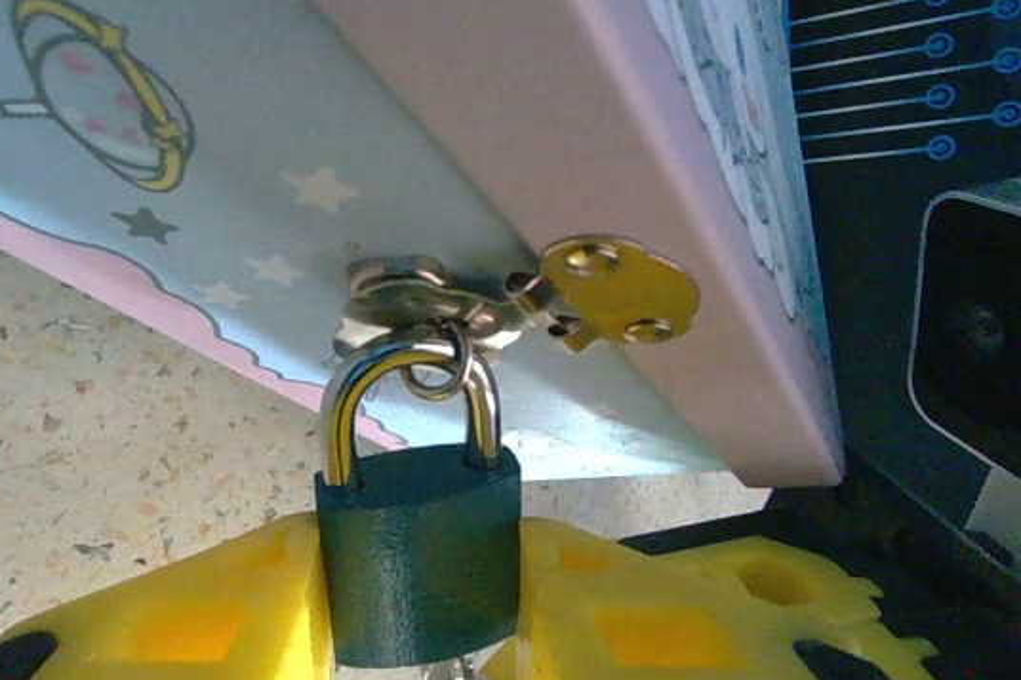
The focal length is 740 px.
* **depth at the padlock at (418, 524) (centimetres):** 8
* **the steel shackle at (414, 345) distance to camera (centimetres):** 8
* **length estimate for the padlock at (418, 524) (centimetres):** 4
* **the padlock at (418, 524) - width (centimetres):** 2
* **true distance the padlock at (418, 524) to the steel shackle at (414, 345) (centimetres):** 2
